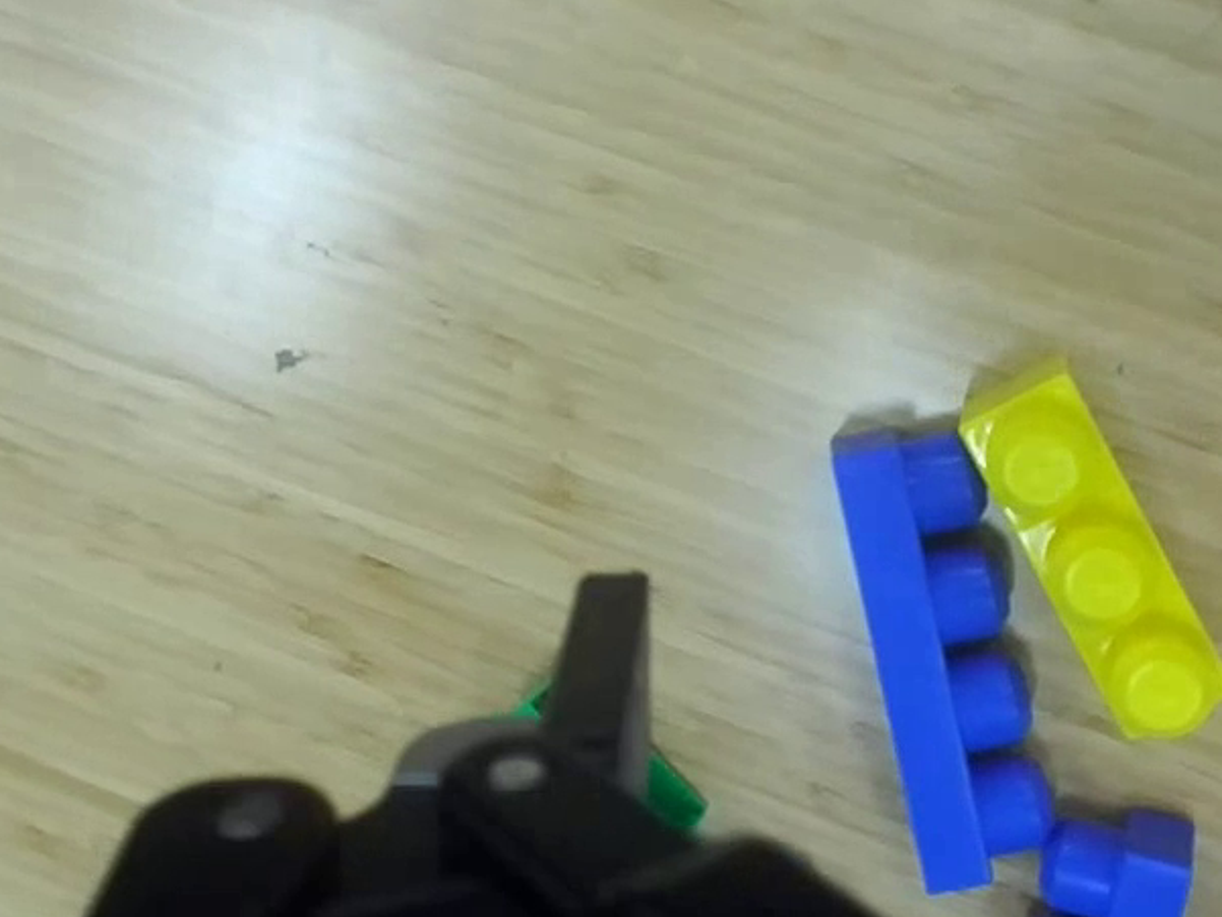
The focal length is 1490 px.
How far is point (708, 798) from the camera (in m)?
0.454
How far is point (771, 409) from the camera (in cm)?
42.6
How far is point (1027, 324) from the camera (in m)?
0.409
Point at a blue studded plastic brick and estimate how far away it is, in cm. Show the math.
Location: (934, 586)
Edges: (903, 438), (992, 855)
Span in the image = √((992 − 903)² + (855 − 438)²) = 426 px
True span ≈ 11.1 cm
Distance from the camera = focal length × true span ÷ span in the image = 1490 × 11.1 ÷ 426 = 38.8 cm
